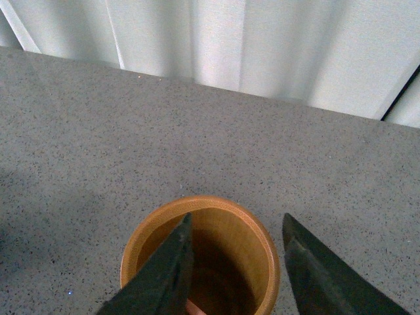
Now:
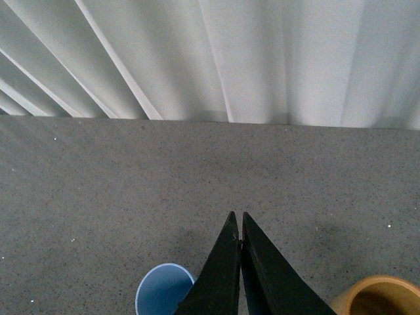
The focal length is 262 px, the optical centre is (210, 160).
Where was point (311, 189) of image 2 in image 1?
[188, 143]
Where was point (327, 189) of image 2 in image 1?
[207, 146]
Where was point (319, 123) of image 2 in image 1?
[217, 84]
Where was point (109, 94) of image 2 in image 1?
out of view
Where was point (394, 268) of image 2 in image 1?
hidden
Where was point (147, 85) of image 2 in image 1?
out of view
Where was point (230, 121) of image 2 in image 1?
[121, 67]
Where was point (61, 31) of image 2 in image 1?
out of view
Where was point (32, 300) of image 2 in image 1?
out of view
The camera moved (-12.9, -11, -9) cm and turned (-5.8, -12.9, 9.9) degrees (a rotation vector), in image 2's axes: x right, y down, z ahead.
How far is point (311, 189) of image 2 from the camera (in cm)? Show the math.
Same point in image 1: (188, 143)
Lens distortion: small
Without the rotation = (188, 143) rotated by (5.8, 12.9, -9.9) degrees = (242, 115)
Disparity in y = 115 - 189 = -74 px
Pixels from centre = 115 - 160 = -45 px
Depth = (focal length * move down - pixels from centre * move ahead) / disparity = (262 * (-11) - (-45) * (-9)) / (-74) = (-2882 - 405) / (-74) = -3287 / (-74) = 44.4 cm
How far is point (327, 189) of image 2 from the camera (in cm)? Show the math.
Same point in image 1: (207, 146)
Lens distortion: small
Without the rotation = (207, 146) rotated by (5.8, 12.9, -9.9) degrees = (262, 114)
Disparity in y = 114 - 189 = -75 px
Pixels from centre = 114 - 160 = -46 px
Depth = (focal length * move down - pixels from centre * move ahead) / disparity = (262 * (-11) - (-46) * (-9)) / (-75) = (-2882 - 414) / (-75) = -3296 / (-75) = 43.9 cm
